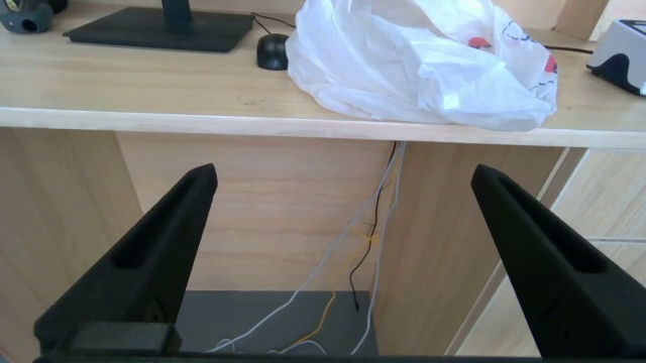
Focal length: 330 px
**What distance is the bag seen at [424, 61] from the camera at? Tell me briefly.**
Looks like 0.213 m.

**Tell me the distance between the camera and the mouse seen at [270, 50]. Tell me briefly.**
Roughly 0.414 m.

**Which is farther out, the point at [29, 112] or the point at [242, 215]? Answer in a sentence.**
The point at [242, 215] is the farther one.

